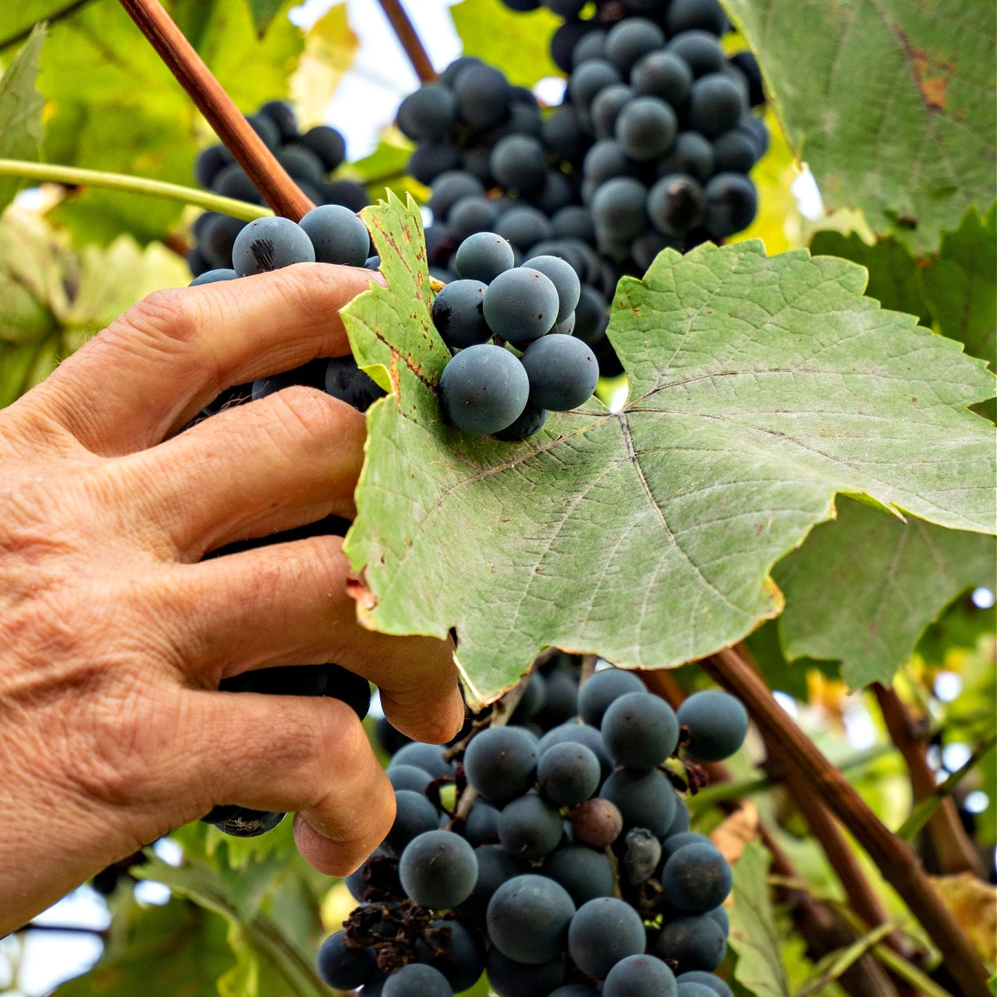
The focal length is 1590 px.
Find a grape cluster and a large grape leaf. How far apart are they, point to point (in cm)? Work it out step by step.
Grape cluster: pixel (519, 324), depth ≈ 29.4 cm
Large grape leaf: pixel (659, 463), depth ≈ 30.9 cm
Gap across the image ≈ 3.7 cm
Depth gap = 30.9 - 29.4 = 1.5 cm
Straight-line distance = √(gap across the image² + depth gap²) = √(3.7² + 1.5²) = 4.0 cm
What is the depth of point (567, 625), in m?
0.28
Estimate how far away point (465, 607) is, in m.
0.28
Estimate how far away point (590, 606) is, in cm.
28.1
